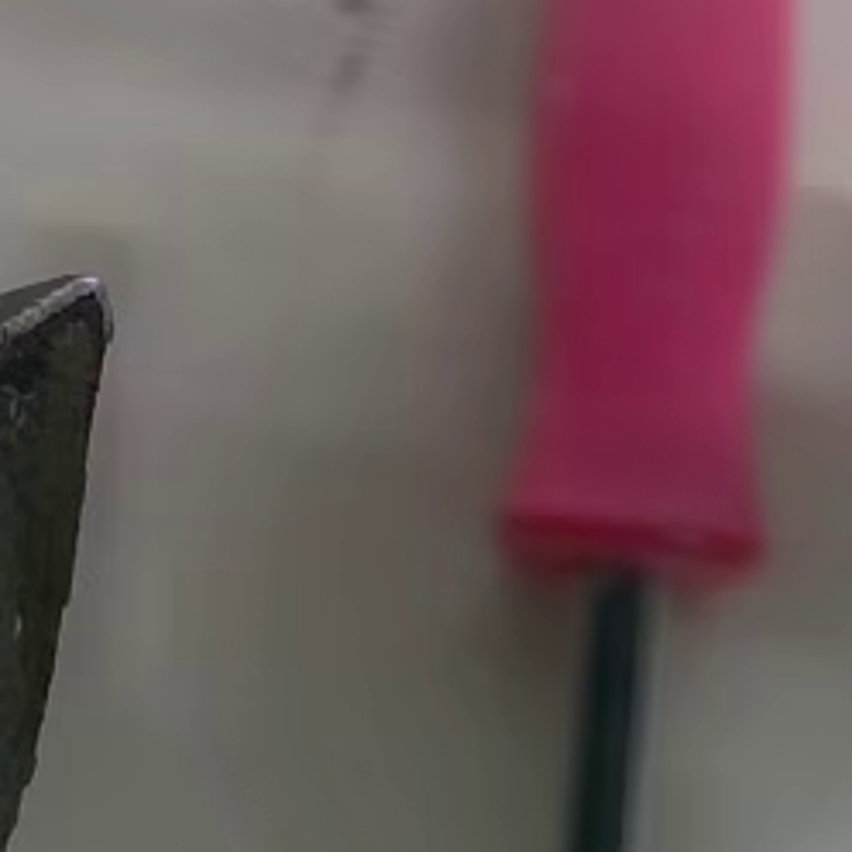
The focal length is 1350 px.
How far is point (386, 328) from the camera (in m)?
0.108
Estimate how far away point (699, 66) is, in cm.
10.2
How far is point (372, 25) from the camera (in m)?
0.122
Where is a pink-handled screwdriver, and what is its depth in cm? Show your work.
Location: (675, 70)
Opposite edges: (541, 314), (753, 330)
Size in the image = √((753 - 541)² + (330 - 314)²) = 213 px
True size ≈ 1.5 cm
Depth = focal length · true size / size in the image = 1350 · 1.5 / 213 = 9.5 cm
